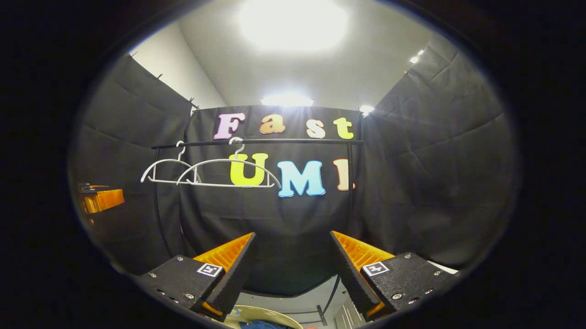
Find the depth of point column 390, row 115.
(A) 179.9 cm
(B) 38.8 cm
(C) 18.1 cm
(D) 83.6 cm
(D)

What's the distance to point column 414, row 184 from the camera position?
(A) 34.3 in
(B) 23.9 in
(B)

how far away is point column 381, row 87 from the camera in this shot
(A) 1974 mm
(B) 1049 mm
(A)

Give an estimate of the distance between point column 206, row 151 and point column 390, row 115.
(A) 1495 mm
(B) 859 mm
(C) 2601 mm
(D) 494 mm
(A)

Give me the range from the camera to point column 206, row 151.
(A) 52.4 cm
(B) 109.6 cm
(B)

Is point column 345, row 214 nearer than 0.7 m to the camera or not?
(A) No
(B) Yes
(A)

